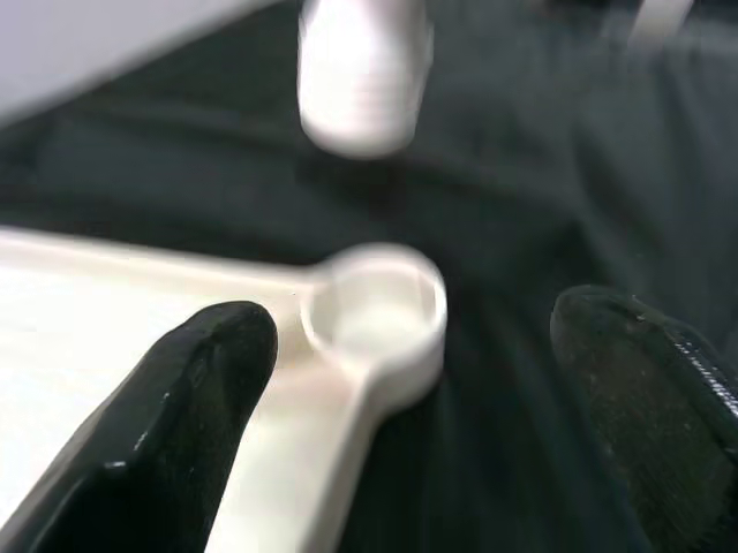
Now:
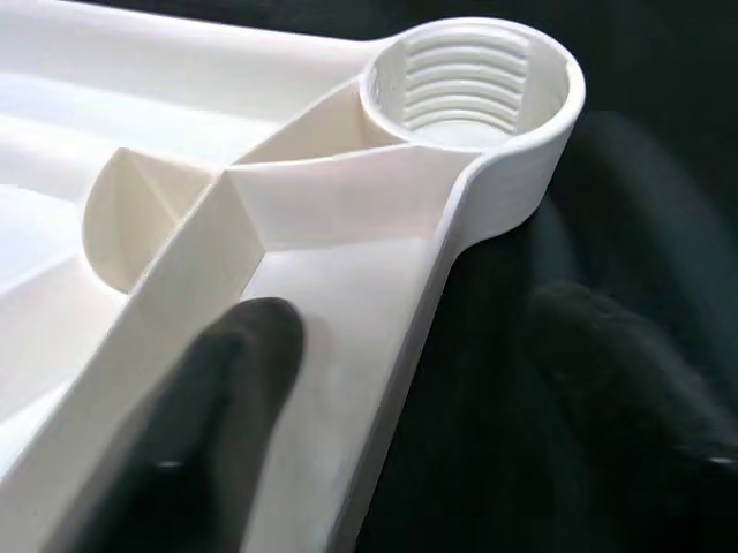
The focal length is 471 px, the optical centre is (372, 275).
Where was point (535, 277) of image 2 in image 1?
[435, 422]
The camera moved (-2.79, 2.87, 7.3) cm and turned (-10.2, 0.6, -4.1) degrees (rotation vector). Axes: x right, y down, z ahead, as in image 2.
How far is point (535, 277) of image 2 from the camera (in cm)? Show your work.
Match in image 1: (435, 422)
Lens distortion: small
Without the rotation = (435, 422) rotated by (10.2, -0.6, 4.1) degrees = (420, 338)
Disparity in x = 420 - 535 = -115 px
Pixels from centre = 420 - 372 = 48 px
Depth = (focal length * move right - pixels from centre * move ahead) / disparity = (471 * (-2.79) - 48 * 7.3) / (-115) = (-1314.09 - 350.4) / (-115) = -1664.49 / (-115) = 14.5 cm
